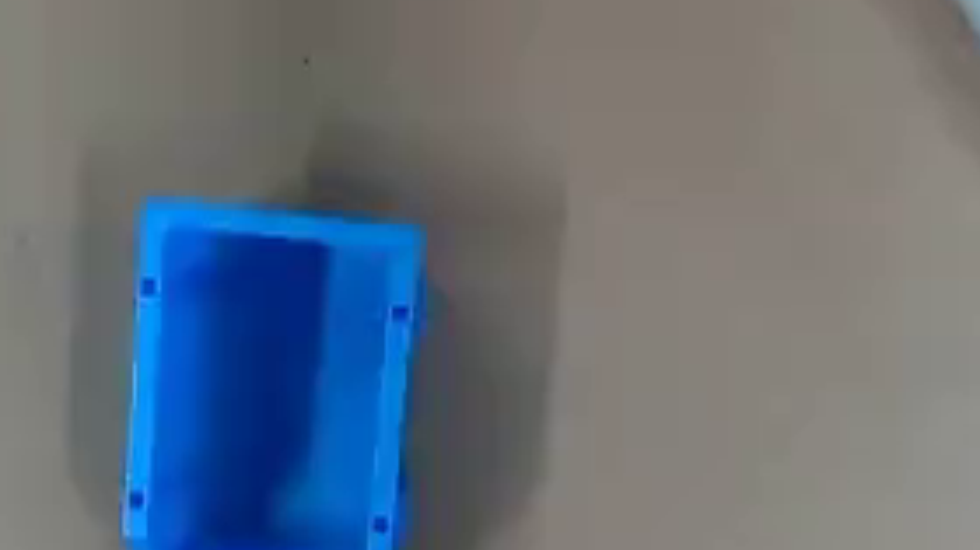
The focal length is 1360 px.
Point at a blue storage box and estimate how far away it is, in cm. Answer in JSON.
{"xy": [274, 334], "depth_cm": 62.5}
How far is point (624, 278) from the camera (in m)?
0.62
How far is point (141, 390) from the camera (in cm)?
55.3
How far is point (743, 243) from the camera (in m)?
0.62
